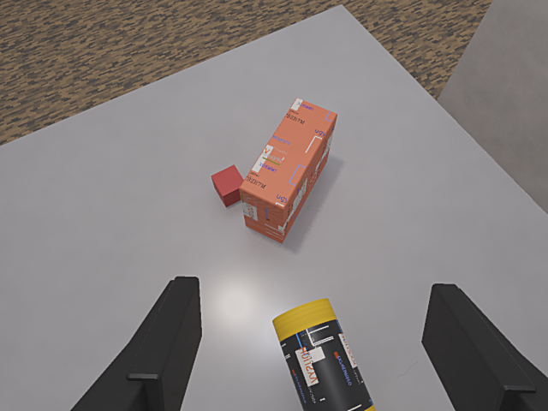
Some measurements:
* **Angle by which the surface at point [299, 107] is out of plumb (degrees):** 90°
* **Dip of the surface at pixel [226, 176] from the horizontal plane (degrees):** 0°
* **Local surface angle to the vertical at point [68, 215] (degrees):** 90°
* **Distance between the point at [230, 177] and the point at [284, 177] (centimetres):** 7 cm
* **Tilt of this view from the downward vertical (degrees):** 26°
